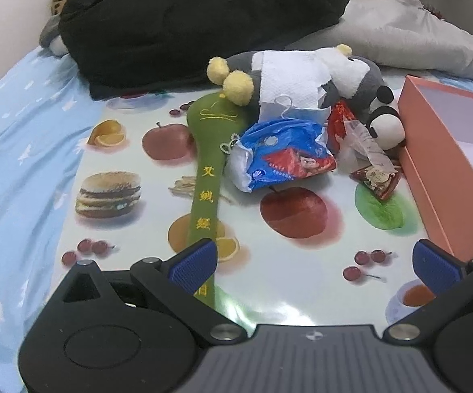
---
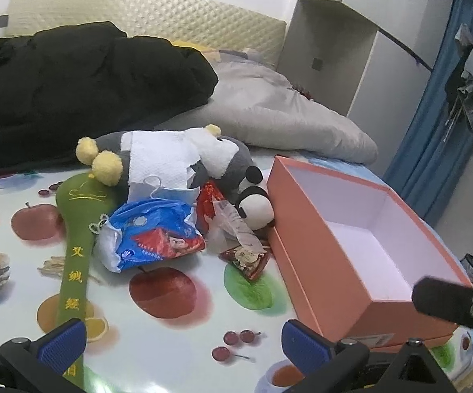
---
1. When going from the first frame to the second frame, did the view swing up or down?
up
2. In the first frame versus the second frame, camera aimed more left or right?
left
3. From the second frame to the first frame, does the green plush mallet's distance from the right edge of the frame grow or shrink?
shrink
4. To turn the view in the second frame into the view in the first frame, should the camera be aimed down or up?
down
